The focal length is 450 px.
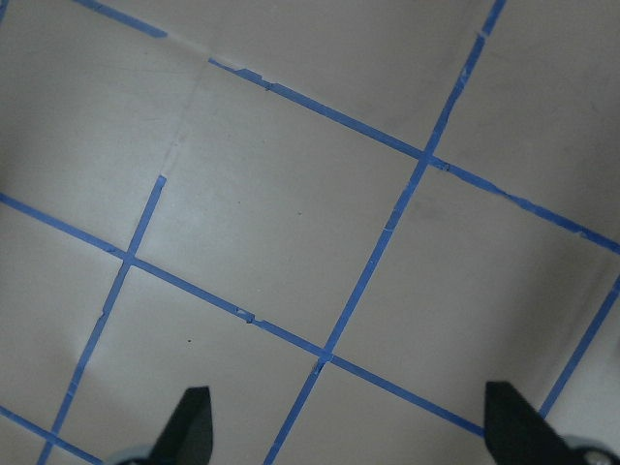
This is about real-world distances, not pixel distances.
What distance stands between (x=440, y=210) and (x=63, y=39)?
1.456 ft

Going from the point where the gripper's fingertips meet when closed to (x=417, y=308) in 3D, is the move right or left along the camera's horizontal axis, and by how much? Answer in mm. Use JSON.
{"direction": "right", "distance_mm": 101}

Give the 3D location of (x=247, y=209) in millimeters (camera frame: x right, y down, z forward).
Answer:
(-70, -25, 488)

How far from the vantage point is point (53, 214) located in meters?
0.51

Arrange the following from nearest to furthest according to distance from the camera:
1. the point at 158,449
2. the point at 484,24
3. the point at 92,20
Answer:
the point at 158,449 → the point at 484,24 → the point at 92,20

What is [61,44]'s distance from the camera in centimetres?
48.6

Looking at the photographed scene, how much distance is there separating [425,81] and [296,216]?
0.627 ft

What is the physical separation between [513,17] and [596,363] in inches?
14.43

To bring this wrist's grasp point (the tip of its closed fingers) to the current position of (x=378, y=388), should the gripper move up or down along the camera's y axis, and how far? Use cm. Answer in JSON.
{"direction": "down", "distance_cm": 11.5}

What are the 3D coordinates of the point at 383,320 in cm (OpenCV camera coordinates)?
(7.7, 9.5, 48.8)

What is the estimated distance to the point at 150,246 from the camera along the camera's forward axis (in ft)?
1.64

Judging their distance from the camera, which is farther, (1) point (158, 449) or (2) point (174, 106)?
(2) point (174, 106)

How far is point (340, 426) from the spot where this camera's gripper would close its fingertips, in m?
0.38

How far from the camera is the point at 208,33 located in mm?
471

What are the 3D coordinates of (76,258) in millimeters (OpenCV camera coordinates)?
(-267, 29, 510)

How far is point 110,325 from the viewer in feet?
1.69

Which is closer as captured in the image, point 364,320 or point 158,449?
point 158,449

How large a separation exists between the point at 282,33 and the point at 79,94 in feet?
0.76

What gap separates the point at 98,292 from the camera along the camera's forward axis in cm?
51.2

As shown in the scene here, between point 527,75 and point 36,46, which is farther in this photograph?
point 36,46

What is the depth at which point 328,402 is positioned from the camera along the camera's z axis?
1.650 ft

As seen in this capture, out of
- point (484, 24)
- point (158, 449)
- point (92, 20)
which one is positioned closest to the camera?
point (158, 449)

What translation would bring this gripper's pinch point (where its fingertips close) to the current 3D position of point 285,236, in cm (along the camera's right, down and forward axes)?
(-4.1, -5.3, 32.7)

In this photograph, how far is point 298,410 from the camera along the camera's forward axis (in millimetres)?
507

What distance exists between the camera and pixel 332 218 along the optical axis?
48.1 centimetres

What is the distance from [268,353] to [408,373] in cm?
15.5

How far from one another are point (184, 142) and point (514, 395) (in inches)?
16.91
